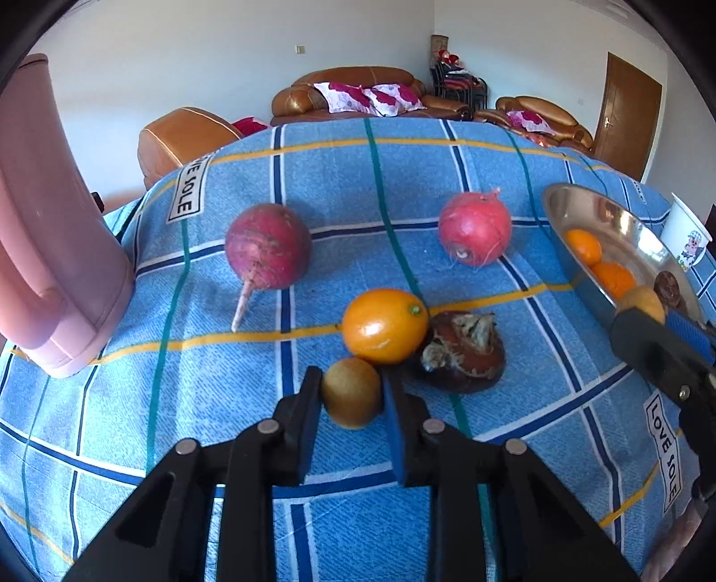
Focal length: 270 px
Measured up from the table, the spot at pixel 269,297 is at 0.000m.
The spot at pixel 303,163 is 0.041m above the table.
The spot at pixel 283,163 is 0.043m above the table.
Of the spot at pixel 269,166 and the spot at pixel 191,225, the spot at pixel 191,225 is lower.
